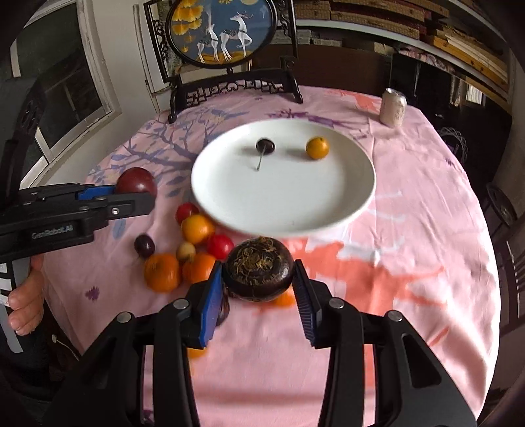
The dark brown fruit seen at x=258, y=272 measures 0.04 meters across.
Given the small orange seen at x=161, y=267 and the white plate, the farther one from the lens is the white plate.
The estimated distance from the white plate seen at x=298, y=194 to the small orange seen at x=161, y=267 is 0.19 meters.
